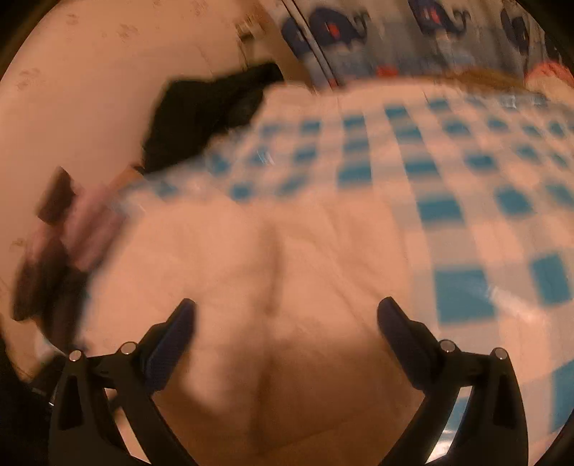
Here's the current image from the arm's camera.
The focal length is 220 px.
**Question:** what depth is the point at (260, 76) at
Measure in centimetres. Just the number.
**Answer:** 61.5

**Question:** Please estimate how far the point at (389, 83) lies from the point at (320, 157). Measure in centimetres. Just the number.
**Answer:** 37.2

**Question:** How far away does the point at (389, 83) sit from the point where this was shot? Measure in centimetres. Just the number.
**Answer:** 47.0

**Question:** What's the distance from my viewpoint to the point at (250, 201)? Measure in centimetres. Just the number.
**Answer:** 39.6

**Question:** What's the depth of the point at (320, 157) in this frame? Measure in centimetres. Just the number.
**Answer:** 41.6

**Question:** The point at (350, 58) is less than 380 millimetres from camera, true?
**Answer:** no

